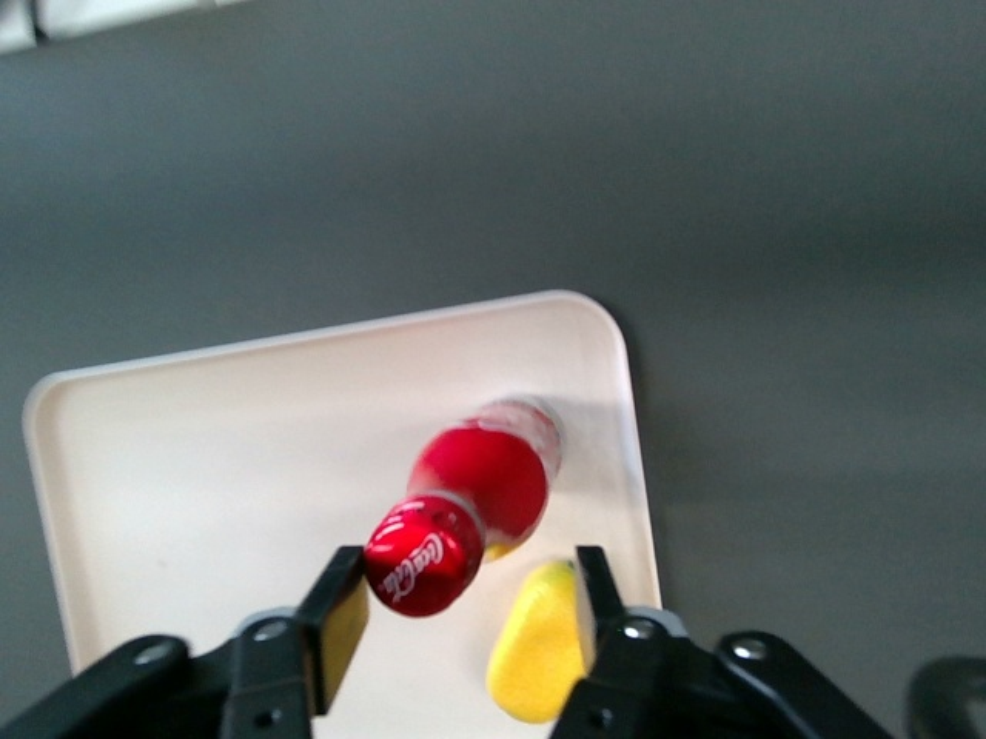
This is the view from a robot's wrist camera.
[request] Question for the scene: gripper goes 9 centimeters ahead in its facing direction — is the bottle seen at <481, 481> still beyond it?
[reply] Nope.
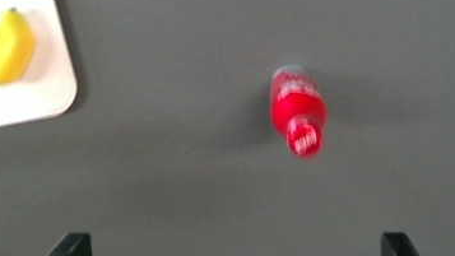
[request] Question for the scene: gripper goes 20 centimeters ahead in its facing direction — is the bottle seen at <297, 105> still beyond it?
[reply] Yep.
